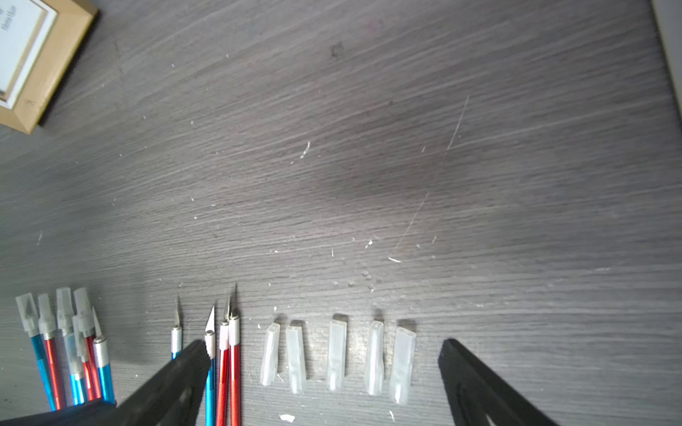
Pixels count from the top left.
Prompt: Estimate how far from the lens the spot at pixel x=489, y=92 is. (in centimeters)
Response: In this image, the depth of the spot at pixel x=489, y=92 is roughly 12.7 centimeters.

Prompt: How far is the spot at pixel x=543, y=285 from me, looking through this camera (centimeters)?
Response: The picture puts the spot at pixel x=543, y=285 at a depth of 12.6 centimeters.

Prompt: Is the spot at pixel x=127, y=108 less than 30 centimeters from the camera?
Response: Yes

